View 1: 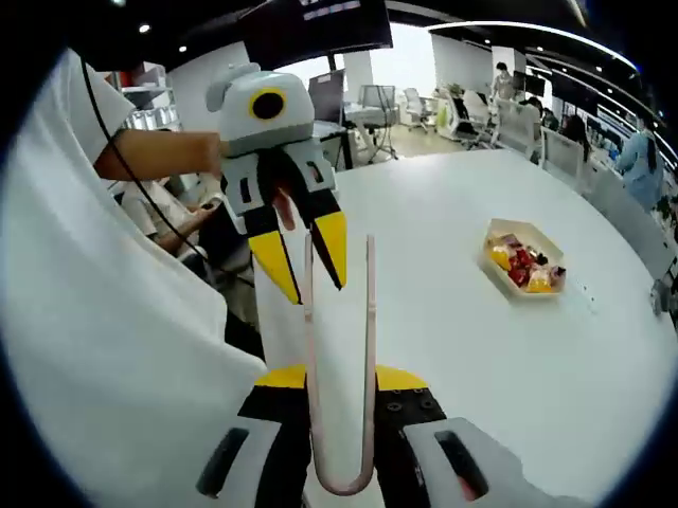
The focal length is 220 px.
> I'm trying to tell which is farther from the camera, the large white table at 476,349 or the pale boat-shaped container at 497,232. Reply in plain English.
The pale boat-shaped container, it's more distant.
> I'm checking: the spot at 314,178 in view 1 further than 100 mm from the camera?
Yes.
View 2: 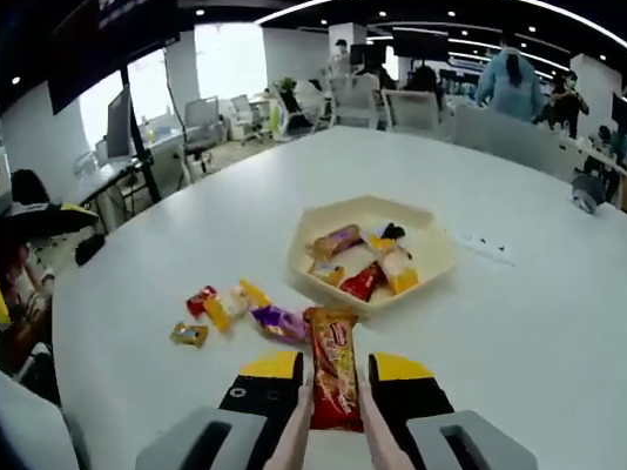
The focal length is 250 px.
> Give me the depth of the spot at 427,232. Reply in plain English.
Estimated at 331 mm.
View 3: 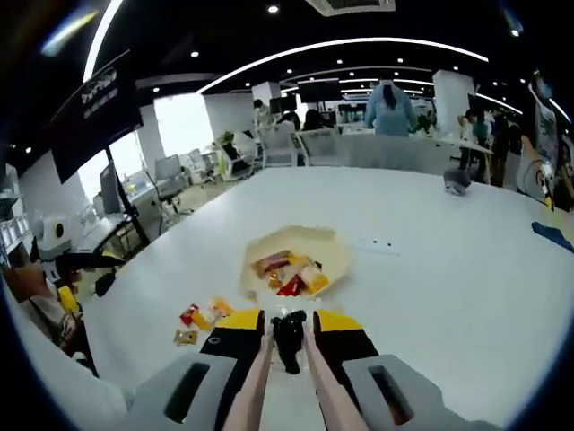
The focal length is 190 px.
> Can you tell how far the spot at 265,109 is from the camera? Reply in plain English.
Depth: 3834 mm.
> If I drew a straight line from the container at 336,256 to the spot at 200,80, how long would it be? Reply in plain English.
Roughly 5787 mm.
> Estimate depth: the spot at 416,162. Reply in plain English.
About 825 mm from the camera.
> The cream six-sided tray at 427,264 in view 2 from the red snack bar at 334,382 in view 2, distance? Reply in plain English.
It's about 221 mm.
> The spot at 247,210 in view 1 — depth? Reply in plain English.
139 mm, roughly.
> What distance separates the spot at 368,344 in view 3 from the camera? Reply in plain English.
Roughly 63 mm.
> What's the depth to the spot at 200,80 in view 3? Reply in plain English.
It's 3697 mm away.
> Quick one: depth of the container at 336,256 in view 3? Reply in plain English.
Estimated at 355 mm.
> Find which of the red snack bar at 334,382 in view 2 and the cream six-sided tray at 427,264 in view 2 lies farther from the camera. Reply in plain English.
The cream six-sided tray is the more distant one.
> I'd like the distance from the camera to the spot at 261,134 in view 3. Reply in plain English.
2169 mm, roughly.
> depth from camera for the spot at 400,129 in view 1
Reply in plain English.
The spot at 400,129 in view 1 sits about 3789 mm away.
